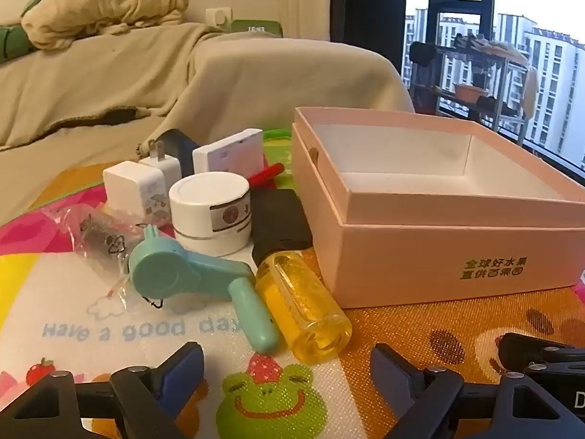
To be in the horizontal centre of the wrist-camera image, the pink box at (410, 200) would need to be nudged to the left.
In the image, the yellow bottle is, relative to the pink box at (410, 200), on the left.
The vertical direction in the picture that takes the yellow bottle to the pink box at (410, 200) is up.
